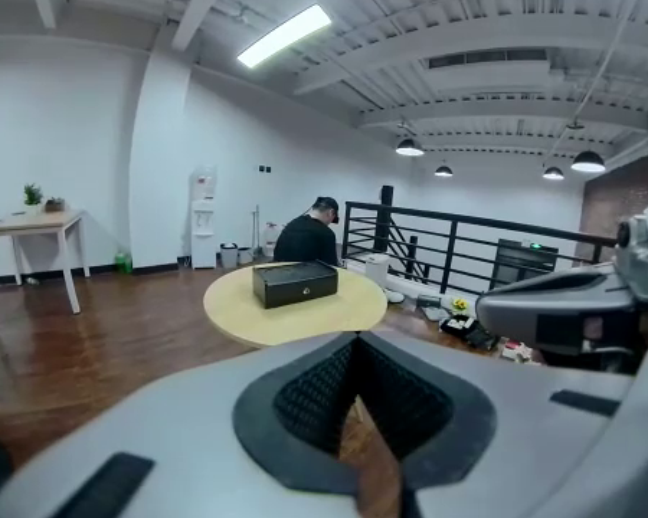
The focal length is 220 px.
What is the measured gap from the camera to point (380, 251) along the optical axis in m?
3.437

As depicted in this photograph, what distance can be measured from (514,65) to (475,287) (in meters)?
4.640

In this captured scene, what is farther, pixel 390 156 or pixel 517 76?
pixel 390 156

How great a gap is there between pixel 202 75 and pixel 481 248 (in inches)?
267.93

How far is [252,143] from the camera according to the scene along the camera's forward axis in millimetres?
2874

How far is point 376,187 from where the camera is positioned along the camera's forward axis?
200.99 inches

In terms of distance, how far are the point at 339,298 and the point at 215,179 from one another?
253.9 cm

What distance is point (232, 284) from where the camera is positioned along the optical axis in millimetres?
751

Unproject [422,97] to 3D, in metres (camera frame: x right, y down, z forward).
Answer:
(1.635, -2.746, 2.823)

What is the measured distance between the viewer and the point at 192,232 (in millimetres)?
2492

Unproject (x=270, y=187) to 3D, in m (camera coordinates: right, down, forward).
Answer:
(-0.872, -1.102, 3.294)

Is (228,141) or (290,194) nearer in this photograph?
(228,141)

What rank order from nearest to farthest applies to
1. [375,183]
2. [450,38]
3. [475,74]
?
[450,38] < [475,74] < [375,183]

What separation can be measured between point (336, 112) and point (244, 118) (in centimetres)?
185.3

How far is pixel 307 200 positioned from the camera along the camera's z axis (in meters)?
3.836

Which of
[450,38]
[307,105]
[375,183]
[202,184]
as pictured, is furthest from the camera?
[375,183]

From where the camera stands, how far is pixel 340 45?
1.903m

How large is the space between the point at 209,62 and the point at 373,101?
2.816 m

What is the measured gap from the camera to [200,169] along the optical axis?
7.880 feet

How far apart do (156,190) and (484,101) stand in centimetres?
485.3

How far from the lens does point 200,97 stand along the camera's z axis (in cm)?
217.1

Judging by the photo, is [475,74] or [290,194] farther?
[290,194]

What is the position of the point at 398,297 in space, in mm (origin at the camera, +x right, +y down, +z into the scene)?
(768, 417, 2211)
